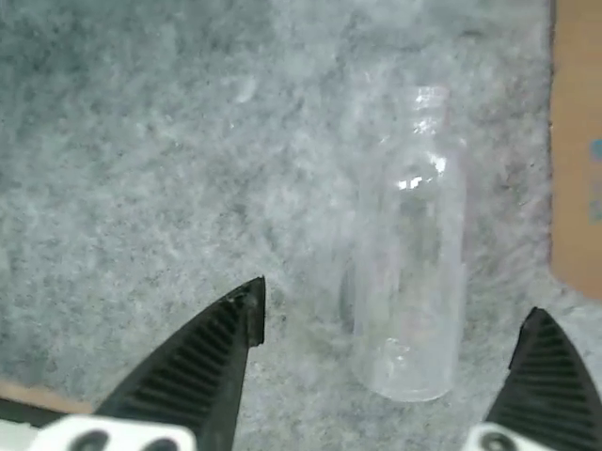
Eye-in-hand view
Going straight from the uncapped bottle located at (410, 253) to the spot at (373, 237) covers 1.9 cm.
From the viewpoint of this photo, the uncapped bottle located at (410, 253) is 18.5 cm away.
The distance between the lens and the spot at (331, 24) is 15.2 cm.
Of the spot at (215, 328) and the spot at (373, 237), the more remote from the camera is the spot at (373, 237).
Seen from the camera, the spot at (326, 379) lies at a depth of 19.7 cm.
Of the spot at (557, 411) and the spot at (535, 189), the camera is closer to the spot at (557, 411).
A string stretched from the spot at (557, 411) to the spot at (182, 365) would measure 7.5 cm.
